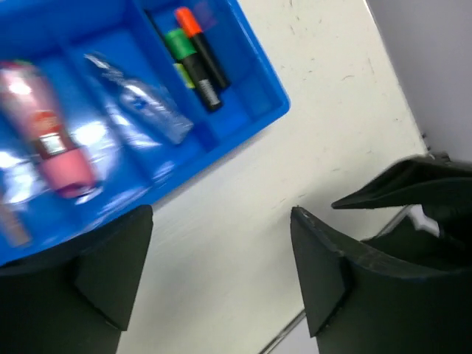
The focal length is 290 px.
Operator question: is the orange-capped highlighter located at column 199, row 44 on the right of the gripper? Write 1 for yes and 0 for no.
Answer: 0
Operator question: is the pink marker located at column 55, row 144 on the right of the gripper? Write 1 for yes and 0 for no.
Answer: 0
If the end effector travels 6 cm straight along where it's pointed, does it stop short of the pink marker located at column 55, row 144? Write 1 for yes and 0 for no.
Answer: 1
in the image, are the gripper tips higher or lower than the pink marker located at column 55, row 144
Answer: lower
